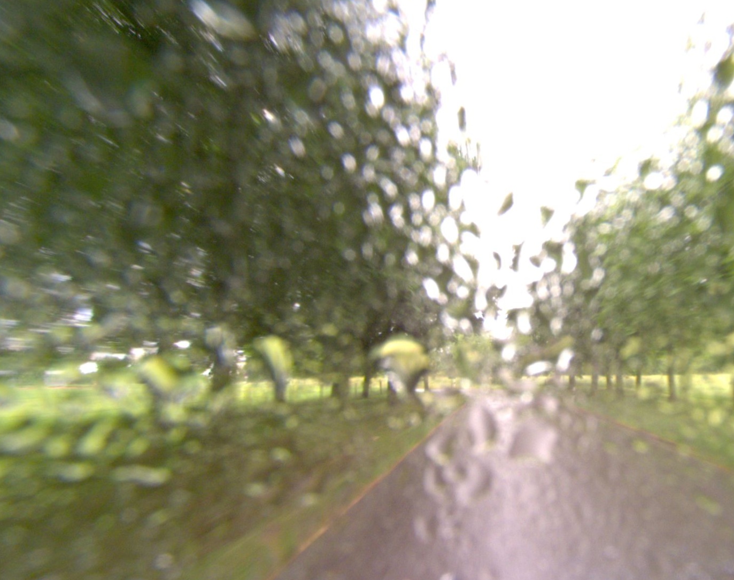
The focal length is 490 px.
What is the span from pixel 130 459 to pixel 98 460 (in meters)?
1.02

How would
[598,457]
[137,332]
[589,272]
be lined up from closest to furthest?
[598,457] < [137,332] < [589,272]

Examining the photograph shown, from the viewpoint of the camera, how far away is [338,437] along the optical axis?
14752 mm

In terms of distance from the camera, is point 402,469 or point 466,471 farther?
point 402,469

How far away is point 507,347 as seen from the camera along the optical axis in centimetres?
5539

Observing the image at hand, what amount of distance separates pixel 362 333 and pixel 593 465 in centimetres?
3203

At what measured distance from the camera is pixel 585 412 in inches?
765

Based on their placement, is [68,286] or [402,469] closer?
[402,469]

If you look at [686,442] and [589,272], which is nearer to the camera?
[686,442]

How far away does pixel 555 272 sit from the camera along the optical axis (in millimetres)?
27221

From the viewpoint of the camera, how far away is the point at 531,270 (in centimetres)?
2910

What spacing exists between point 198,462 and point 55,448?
5.77 meters

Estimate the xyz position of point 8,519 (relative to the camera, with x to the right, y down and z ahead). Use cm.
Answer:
(-456, 311, 746)

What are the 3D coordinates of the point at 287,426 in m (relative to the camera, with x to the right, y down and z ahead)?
(-2.76, 5.12, 19.02)

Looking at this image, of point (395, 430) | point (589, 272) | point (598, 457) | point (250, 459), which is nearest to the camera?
point (598, 457)

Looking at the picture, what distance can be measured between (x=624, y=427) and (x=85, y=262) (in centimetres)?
1704

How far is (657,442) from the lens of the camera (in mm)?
10252

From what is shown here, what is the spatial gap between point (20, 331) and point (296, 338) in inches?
700

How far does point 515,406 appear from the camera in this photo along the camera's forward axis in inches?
942

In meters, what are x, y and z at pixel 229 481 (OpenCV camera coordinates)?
(-2.37, 3.49, 9.30)

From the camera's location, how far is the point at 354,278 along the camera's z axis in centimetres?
1898

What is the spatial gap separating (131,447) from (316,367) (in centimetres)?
2410

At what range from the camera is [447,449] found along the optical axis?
10391 millimetres
